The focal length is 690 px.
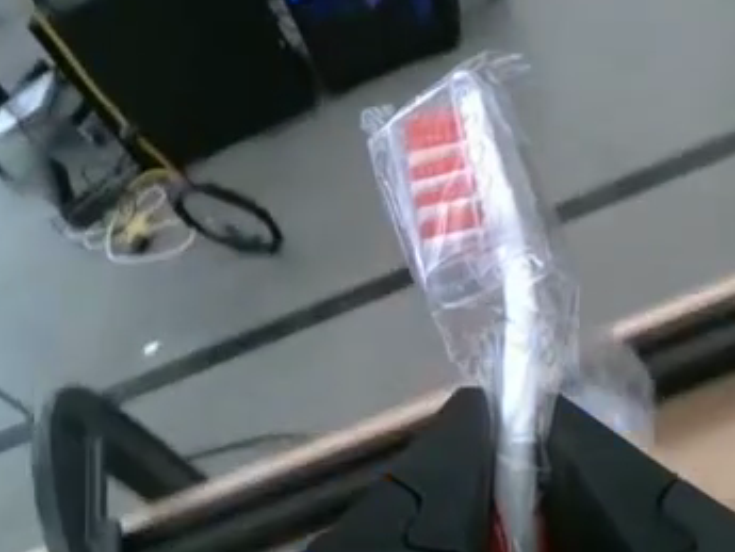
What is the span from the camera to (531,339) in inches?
4.54

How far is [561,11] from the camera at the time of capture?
2126 millimetres

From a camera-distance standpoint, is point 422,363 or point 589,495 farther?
point 422,363

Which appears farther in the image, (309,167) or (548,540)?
(309,167)

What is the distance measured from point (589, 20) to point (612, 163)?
69.3 centimetres

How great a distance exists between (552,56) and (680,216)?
0.788 meters

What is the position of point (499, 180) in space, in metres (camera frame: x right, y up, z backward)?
(0.026, 0.018, -0.131)

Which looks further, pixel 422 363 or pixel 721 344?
pixel 422 363

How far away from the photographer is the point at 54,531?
25.3 centimetres

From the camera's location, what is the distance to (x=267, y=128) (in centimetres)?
232.2

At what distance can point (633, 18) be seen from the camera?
6.403 ft

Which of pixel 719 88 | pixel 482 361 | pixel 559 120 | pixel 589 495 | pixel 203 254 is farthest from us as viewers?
pixel 203 254

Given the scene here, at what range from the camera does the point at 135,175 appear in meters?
2.362

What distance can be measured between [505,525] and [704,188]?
1.510 meters

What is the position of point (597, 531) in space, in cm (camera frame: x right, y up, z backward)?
(2.3, -2.5, -6.5)

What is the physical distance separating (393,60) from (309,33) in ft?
0.897

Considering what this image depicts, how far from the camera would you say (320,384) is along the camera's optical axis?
1457mm

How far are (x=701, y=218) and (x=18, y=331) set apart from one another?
183.2 centimetres

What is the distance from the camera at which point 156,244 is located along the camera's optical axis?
2085 mm

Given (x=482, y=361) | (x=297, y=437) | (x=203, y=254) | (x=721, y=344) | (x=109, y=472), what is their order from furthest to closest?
(x=203, y=254) > (x=297, y=437) > (x=109, y=472) > (x=721, y=344) > (x=482, y=361)

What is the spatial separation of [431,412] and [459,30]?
219.5 centimetres

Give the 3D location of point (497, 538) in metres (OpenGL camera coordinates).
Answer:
(0.017, -0.035, -0.088)

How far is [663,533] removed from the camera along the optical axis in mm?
59
